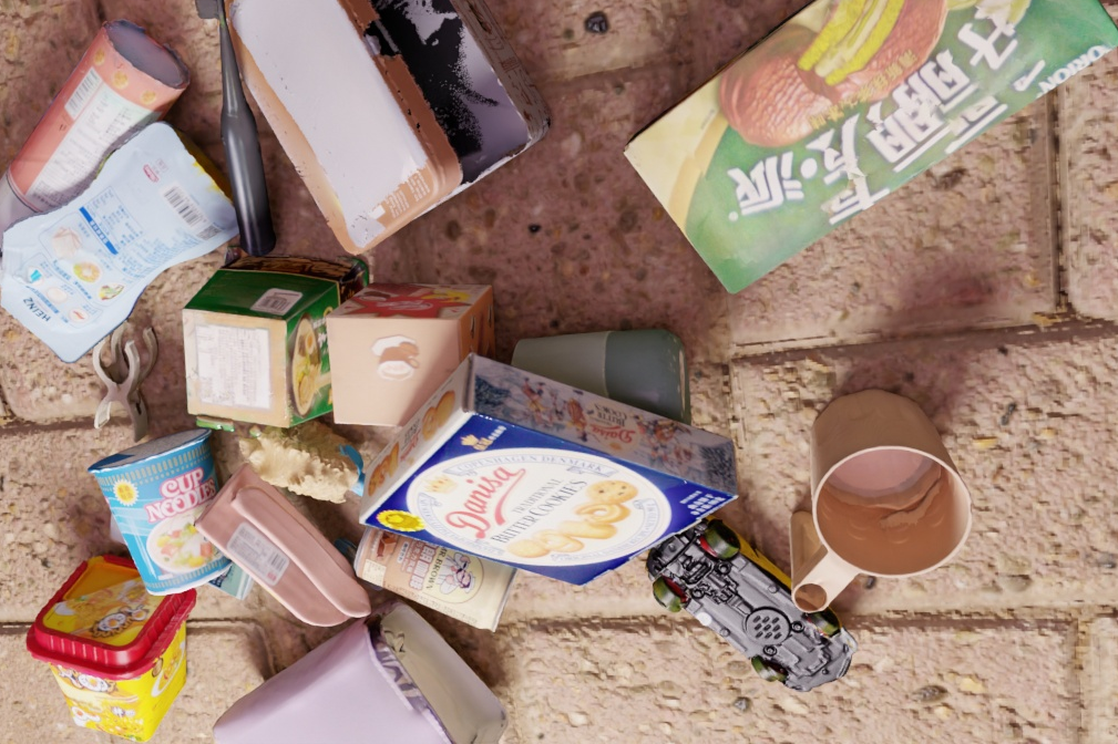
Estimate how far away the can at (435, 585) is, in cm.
77.0
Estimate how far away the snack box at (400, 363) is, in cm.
70.0
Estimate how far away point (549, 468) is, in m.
0.632
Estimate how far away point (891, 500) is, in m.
0.593
